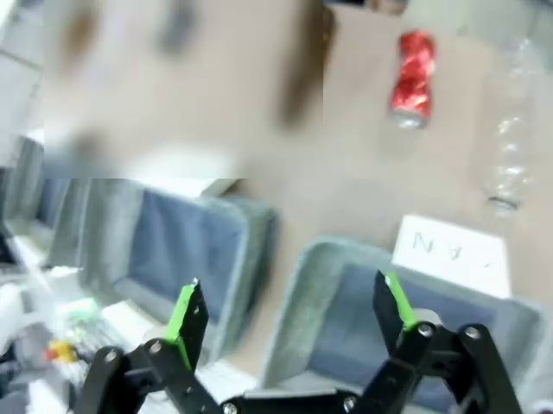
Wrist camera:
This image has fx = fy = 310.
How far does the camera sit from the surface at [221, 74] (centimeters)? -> Depth: 47.2 centimeters.
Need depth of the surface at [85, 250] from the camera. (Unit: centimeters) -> Approximately 44.3 centimeters.
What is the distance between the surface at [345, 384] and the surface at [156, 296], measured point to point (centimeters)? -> The distance is about 31.9 centimeters.
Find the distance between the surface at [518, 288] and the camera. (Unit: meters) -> It's 0.315 meters away.
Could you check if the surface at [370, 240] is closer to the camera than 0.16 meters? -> No.
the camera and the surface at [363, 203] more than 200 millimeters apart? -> Yes.
